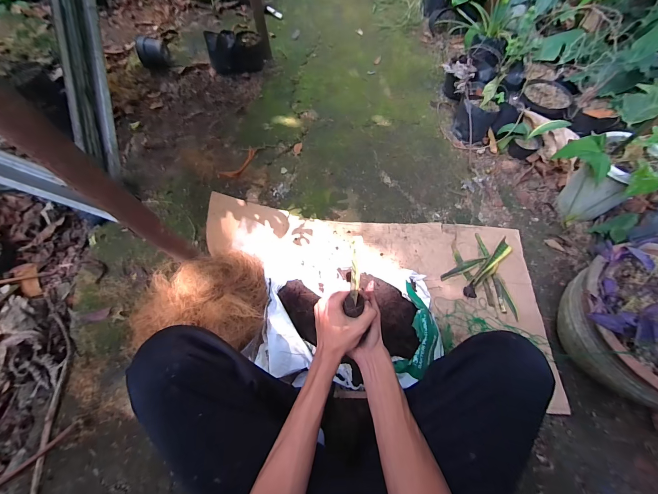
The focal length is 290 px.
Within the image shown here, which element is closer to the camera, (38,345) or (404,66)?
(38,345)

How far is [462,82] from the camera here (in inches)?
41.97

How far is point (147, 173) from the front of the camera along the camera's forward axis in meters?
1.024

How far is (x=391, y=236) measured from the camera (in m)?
0.899

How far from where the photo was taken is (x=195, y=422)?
13.86 inches

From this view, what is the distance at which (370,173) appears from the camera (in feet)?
3.404

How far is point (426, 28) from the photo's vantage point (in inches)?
58.39

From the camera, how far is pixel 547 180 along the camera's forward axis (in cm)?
100.3

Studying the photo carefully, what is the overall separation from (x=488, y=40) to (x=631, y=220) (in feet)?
2.865

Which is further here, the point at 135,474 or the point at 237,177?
the point at 237,177

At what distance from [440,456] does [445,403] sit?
70 mm

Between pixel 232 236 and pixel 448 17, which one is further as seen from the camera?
pixel 448 17

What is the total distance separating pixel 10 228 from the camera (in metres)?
1.012

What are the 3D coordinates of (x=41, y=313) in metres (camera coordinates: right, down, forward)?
(-0.816, 0.190, 0.810)

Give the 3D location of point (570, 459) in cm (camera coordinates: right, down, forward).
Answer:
(53.2, 46.9, 63.1)

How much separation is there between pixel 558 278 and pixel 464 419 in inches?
27.16

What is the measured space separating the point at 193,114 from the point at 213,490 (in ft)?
4.128

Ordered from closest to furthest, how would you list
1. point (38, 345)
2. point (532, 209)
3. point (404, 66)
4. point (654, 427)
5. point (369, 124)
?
1. point (654, 427)
2. point (38, 345)
3. point (532, 209)
4. point (369, 124)
5. point (404, 66)

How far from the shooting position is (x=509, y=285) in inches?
32.43

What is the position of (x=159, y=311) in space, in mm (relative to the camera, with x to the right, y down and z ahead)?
(-361, 137, 610)

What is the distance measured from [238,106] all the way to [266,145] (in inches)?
10.15

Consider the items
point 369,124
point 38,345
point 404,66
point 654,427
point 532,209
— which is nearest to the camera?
point 654,427

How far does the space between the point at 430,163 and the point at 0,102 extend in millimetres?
1054
